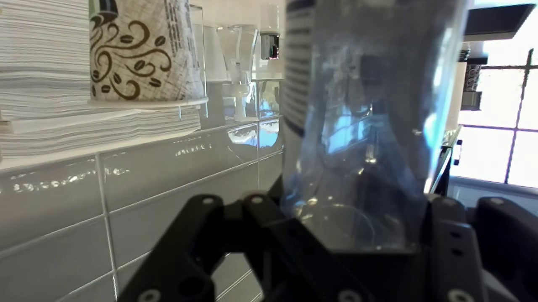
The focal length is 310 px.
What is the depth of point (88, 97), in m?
0.330
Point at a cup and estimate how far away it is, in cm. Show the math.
Location: (145, 54)
Edges: (89, 52), (195, 49)
Size in pixels = sqrt((195 - 89)^2 + (52 - 49)^2) = 106 px
True size: about 7.3 cm
Distance from the camera = focal length * true size / size in pixels = 310 * 7.3 / 106 = 21.3 cm
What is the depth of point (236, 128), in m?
0.725
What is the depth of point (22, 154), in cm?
28.4
